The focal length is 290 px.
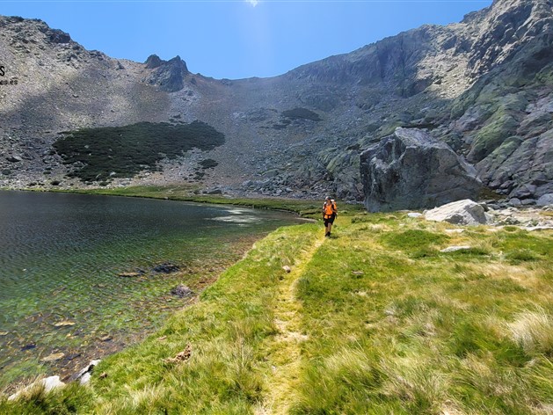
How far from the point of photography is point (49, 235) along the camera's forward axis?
27.8m

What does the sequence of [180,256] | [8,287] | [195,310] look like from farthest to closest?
[180,256] > [8,287] > [195,310]

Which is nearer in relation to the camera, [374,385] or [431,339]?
[374,385]

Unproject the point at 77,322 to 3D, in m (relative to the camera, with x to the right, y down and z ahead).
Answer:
(-8.86, 5.09, 12.16)

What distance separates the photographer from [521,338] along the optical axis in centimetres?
597

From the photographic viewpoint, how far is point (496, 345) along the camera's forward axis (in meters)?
6.25

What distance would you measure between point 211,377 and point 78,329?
866 centimetres

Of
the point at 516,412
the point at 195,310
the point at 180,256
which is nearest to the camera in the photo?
the point at 516,412

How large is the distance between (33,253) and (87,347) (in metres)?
16.4

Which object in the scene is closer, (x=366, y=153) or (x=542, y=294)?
(x=542, y=294)

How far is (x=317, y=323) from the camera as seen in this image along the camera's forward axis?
9.61m

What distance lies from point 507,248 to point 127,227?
36.3m

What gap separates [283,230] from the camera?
3141 centimetres

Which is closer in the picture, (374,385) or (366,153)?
(374,385)

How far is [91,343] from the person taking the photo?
35.3ft

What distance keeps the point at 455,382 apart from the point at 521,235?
20.1 meters

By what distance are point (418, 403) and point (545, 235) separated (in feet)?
73.4

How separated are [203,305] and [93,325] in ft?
16.1

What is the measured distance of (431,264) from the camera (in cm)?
1521

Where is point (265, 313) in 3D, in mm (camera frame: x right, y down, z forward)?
(-444, 3878, 10533)

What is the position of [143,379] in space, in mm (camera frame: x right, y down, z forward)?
(-3392, 4354, 7063)

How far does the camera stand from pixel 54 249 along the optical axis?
75.8 ft

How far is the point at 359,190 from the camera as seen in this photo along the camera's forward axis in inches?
3118
